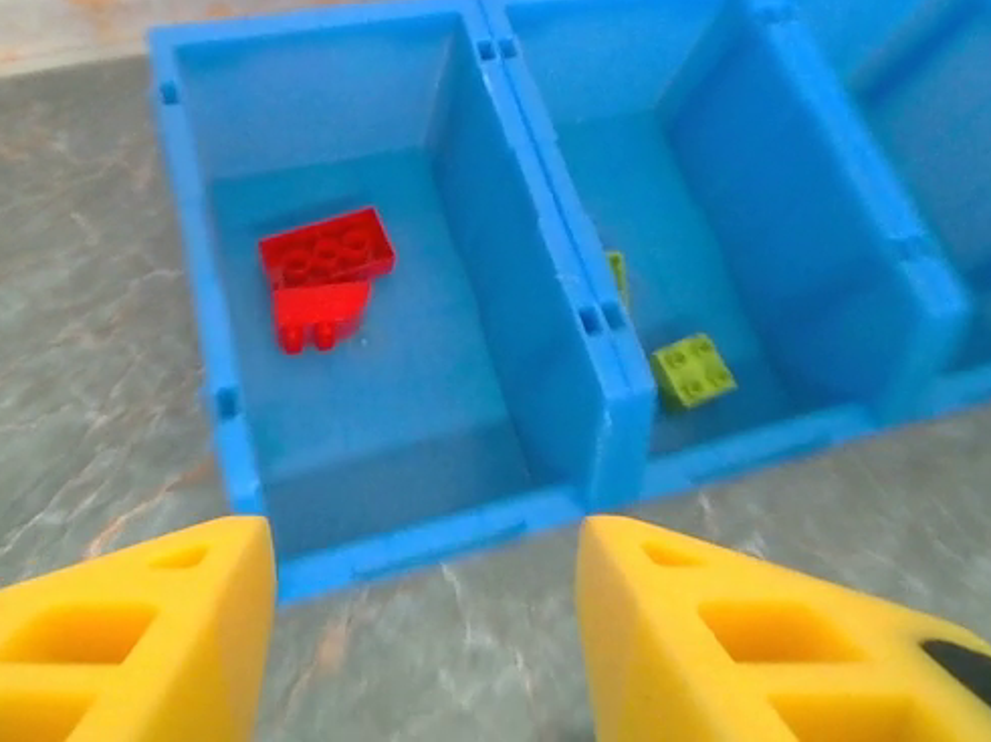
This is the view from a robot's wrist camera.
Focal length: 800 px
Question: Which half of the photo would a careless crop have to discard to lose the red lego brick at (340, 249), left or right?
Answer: Left.

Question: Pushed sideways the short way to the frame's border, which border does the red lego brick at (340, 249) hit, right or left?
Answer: Left.

